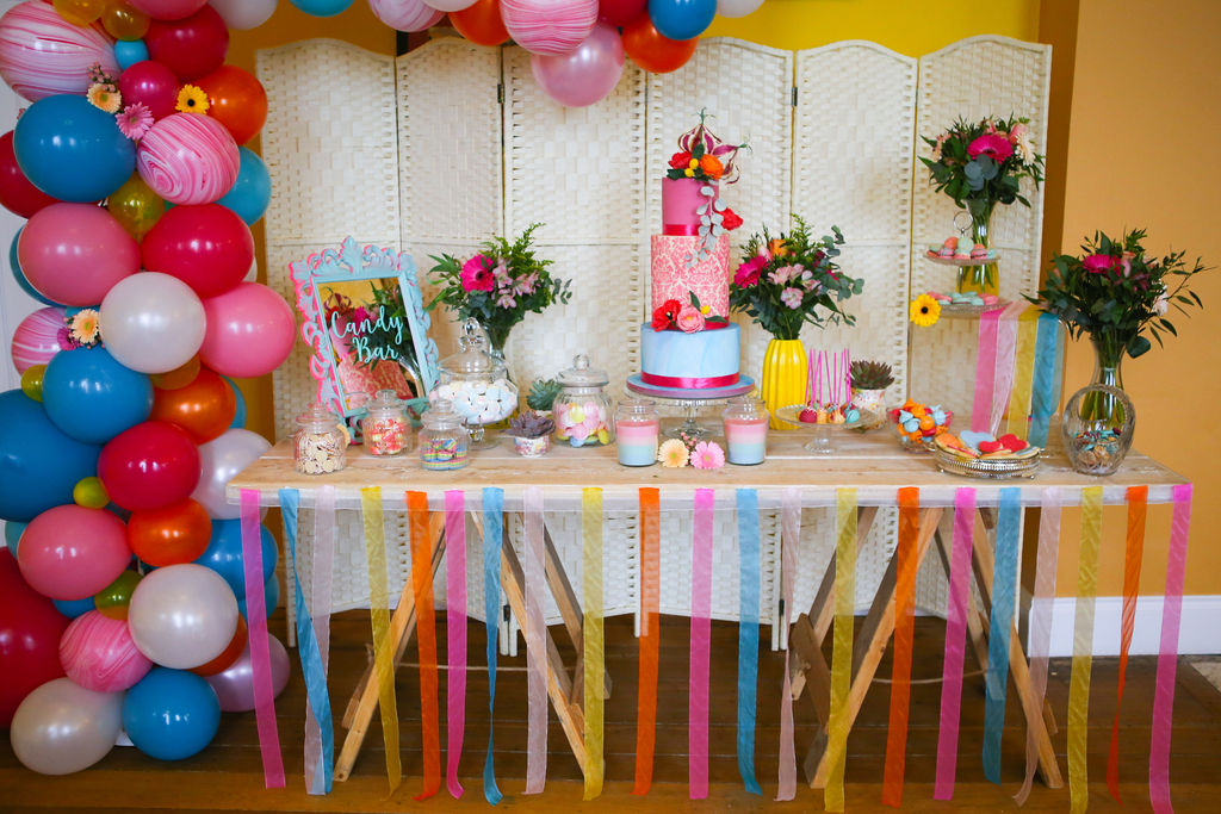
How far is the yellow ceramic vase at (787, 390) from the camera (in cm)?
292.8
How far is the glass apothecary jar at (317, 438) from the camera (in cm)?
261.5
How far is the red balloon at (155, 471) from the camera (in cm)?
259.6
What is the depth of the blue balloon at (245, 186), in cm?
283.2
